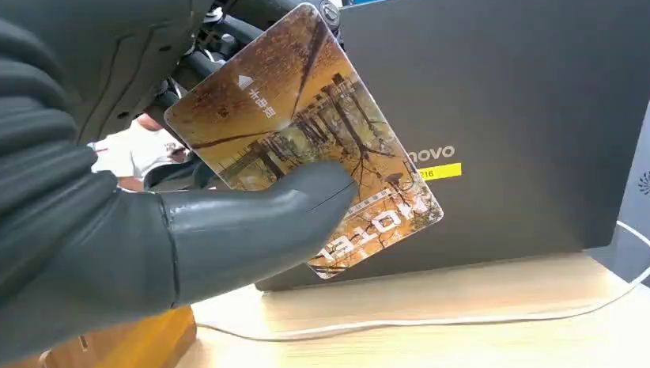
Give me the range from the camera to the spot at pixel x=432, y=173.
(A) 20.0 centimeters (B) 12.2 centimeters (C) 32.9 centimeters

C

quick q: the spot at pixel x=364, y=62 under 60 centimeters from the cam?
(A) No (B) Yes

B

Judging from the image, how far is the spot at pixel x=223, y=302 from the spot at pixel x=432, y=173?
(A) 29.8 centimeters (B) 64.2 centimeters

A

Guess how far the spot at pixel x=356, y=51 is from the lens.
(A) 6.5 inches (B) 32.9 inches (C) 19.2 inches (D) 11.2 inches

D

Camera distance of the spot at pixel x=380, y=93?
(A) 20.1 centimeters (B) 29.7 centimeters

B

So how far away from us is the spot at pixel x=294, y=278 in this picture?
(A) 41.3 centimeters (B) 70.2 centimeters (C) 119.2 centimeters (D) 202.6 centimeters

A

